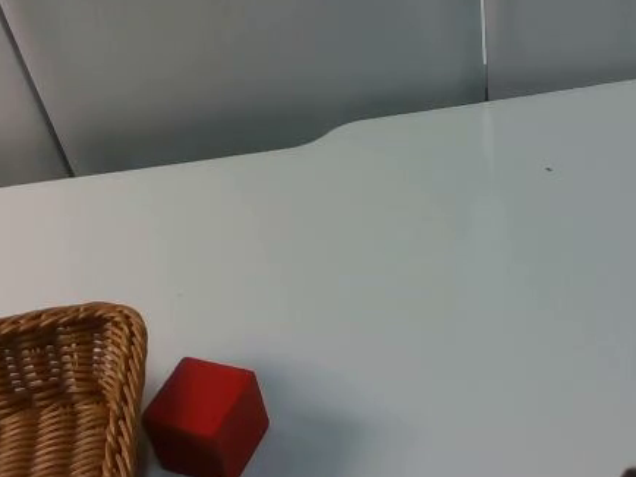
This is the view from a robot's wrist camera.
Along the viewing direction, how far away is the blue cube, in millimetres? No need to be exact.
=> There isn't a blue cube in this view.
What's the camera's distance to the spot at 528,91, in millimetres? No need to be exact.
=> approximately 824 millimetres
depth of the cube
Report lengths in millimetres. No need to be exact.
=> approximately 487 millimetres
Which of the spot at 85,34 and the spot at 443,467 is at the front, depth-wise?
=> the spot at 443,467
